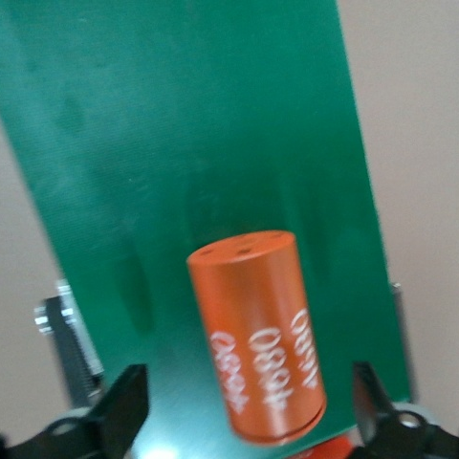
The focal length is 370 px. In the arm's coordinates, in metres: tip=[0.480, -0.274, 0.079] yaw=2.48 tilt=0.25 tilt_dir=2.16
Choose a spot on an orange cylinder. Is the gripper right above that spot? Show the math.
Orange cylinder: pixel (258, 335)
Going straight down, the gripper lands at: (252, 373)
Offset right in the picture ≈ 0.000 m
Offset up in the picture ≈ 0.026 m
Picture right, in the arm's axes = (cos(yaw), sin(yaw)) = (cos(2.48), sin(2.48)) = (-0.789, 0.614)
Picture up, in the arm's axes = (-sin(yaw), cos(yaw)) = (-0.614, -0.789)
Move = offset right × picture right + offset up × picture up = 0.000 × (-0.789, 0.614) + 0.026 × (-0.614, -0.789) = (-0.016, -0.021) m
Goal = tip + move = (0.480, -0.274) + (-0.016, -0.021) = (0.464, -0.295) m
Length of the move = √((-0.016)² + (-0.021)²) = 0.026 m
Lined up (within 0.02 m)? 0.026 ≥ 0.02, so no
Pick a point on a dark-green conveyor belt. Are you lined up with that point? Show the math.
Dark-green conveyor belt: pixel (207, 143)
Going straight down, the gripper lands at: (252, 373)
Offset right in the picture ≈ -0.015 m
Offset up in the picture ≈ 0.100 m
Picture right, in the arm's axes = (cos(yaw), sin(yaw)) = (cos(2.48), sin(2.48)) = (-0.789, 0.614)
Picture up, in the arm's axes = (-sin(yaw), cos(yaw)) = (-0.614, -0.789)
Move = offset right × picture right + offset up × picture up = -0.015 × (-0.789, 0.614) + 0.100 × (-0.614, -0.789) = (-0.050, -0.088) m
Goal = tip + move = (0.480, -0.274) + (-0.050, -0.088) = (0.430, -0.362) m
Length of the move = √((-0.050)² + (-0.088)²) = 0.101 m
Lined up (within 0.02 m)? 0.101 ≥ 0.02, so no
